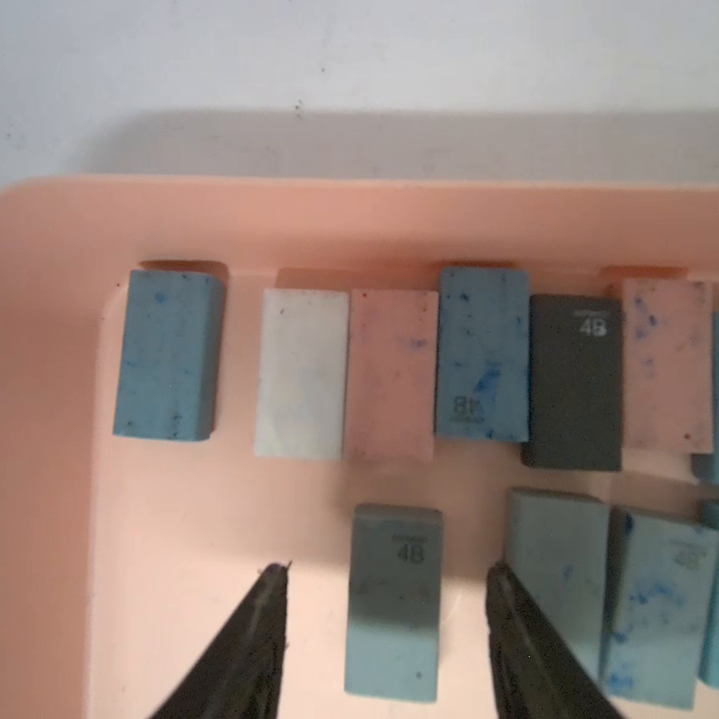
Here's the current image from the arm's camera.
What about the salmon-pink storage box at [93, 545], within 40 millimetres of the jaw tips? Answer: No
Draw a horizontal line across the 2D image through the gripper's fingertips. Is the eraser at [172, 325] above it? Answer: Yes
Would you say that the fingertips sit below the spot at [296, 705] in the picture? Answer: No
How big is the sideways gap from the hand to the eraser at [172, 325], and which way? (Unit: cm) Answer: Left by 6.1 centimetres
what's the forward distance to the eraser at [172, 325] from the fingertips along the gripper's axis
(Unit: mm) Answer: 42 millimetres
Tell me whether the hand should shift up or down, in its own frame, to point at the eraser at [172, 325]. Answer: Up
